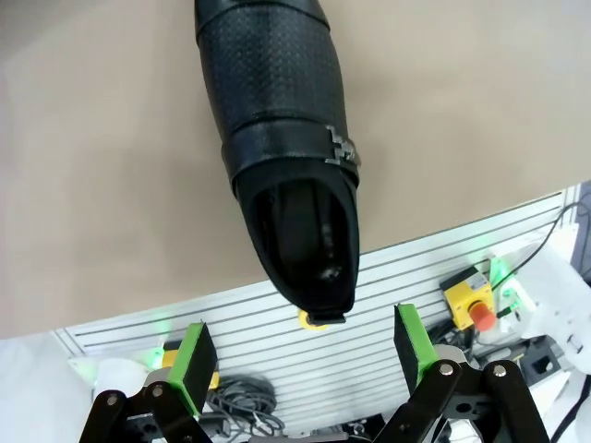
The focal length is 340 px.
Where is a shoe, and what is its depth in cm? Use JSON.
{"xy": [287, 157], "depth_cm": 16.4}
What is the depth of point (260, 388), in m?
0.607
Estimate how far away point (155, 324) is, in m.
0.507
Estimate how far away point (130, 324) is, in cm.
50.2
